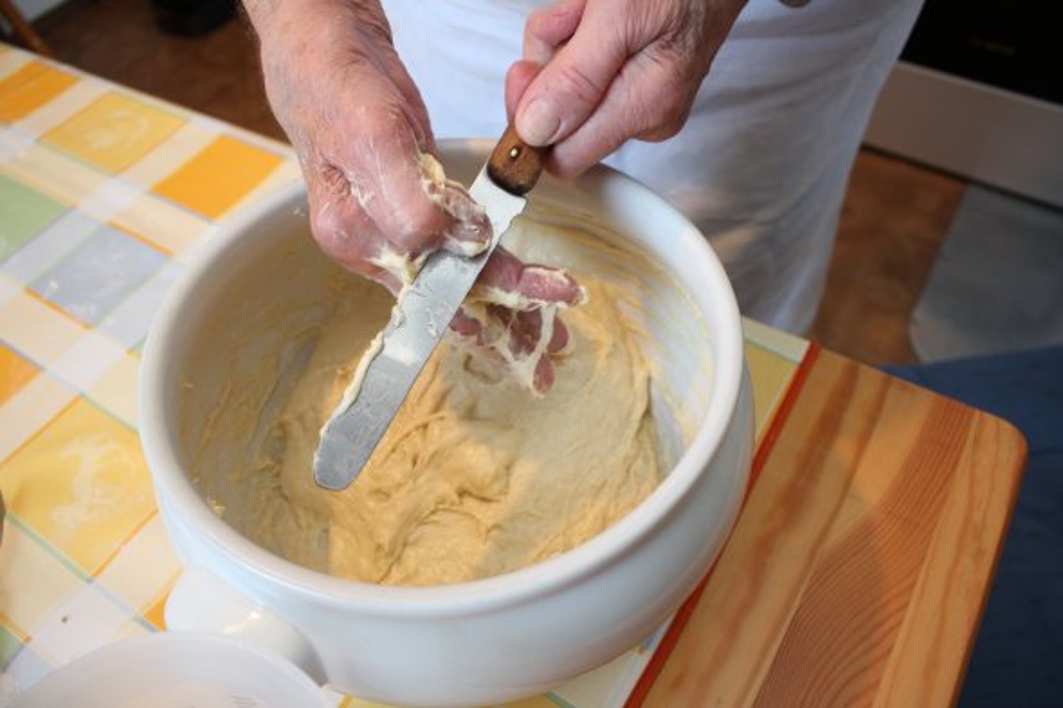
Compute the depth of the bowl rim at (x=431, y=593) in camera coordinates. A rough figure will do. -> 56 cm.
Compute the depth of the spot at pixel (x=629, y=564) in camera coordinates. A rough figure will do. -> 58 cm.
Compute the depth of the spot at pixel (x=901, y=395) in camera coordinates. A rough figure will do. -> 79 cm.
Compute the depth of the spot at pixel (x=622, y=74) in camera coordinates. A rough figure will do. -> 67 cm.
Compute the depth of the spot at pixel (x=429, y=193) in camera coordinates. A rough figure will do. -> 63 cm.
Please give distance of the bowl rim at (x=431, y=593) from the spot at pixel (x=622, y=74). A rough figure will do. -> Somewhere around 29 cm.
